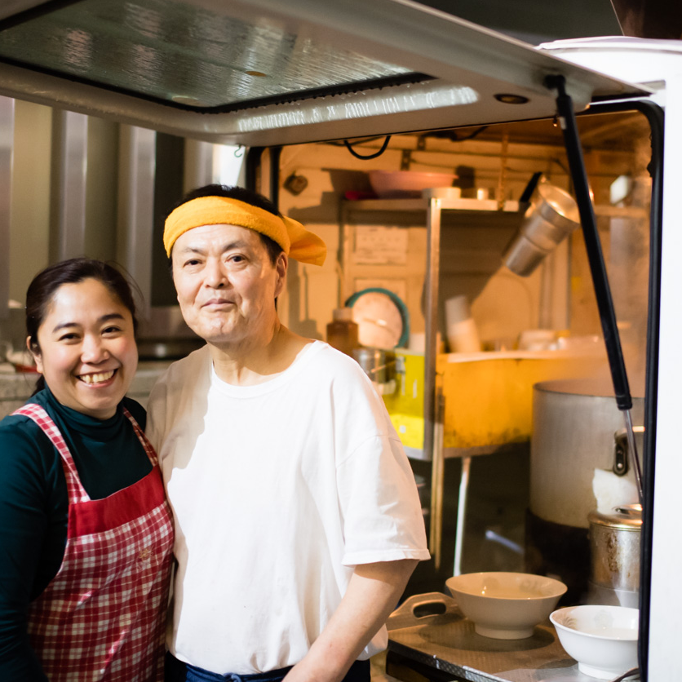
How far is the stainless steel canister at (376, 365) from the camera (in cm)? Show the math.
Edge pixels: (352, 357), (396, 357)
True span ≈ 16.7 cm
Apparent span = 396 - 352 = 44 px
Focal length ≈ 830 px
Depth = focal length × true span / apparent span = 830 × 16.7 / 44 = 315.0 cm
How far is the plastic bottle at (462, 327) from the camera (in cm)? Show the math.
Edge pixels: (454, 296), (467, 352)
True span ≈ 25.5 cm
Apparent span = √((467 - 454)² + (352 - 296)²) = 57 px
Depth = focal length × true span / apparent span = 830 × 25.5 / 57 = 371.3 cm
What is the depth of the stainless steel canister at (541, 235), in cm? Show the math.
Edge pixels: (565, 190), (522, 276)
True span ≈ 36.3 cm
Apparent span = √((565 - 522)² + (276 - 190)²) = 96 px
Depth = focal length × true span / apparent span = 830 × 36.3 / 96 = 313.8 cm
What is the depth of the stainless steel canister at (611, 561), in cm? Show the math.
Edge pixels: (615, 507), (614, 605)
True span ≈ 24.1 cm
Apparent span = √((615 - 614)² + (605 - 507)²) = 98 px
Depth = focal length × true span / apparent span = 830 × 24.1 / 98 = 204.1 cm
